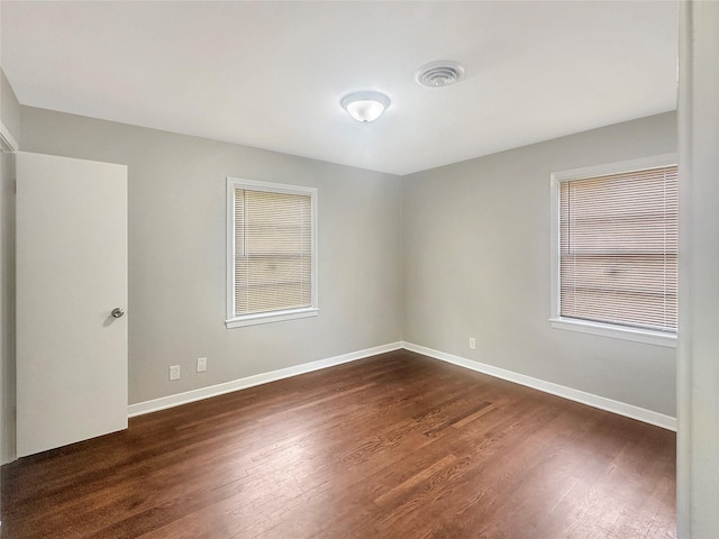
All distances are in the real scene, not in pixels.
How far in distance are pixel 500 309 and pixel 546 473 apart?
1.95 metres

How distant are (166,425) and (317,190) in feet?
9.24

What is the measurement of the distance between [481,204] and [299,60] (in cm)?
275

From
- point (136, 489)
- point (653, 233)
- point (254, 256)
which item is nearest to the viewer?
point (136, 489)

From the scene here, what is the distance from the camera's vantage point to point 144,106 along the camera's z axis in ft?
8.75

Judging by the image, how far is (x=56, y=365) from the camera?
8.20ft

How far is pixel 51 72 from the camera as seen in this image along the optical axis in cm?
220

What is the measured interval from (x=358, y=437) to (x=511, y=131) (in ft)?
9.78

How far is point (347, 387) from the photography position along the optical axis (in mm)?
3676

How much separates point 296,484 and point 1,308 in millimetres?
2257

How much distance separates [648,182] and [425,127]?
195cm

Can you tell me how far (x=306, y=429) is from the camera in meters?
2.82

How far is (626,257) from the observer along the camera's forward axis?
3.12m

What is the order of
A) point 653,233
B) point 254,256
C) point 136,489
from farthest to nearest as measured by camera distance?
1. point 254,256
2. point 653,233
3. point 136,489

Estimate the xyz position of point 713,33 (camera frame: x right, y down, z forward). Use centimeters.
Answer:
(37, -25, 36)

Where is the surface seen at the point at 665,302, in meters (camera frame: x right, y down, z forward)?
(2.55, 0.28, 2.92)

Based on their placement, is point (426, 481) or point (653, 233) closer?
point (426, 481)

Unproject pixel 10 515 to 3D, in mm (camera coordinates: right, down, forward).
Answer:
(-1891, 1337, 1899)

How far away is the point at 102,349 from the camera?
267 centimetres

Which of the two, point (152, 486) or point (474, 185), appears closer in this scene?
point (152, 486)

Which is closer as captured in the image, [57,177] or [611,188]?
[57,177]

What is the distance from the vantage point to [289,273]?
4.09 metres

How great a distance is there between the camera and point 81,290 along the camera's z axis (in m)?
2.58
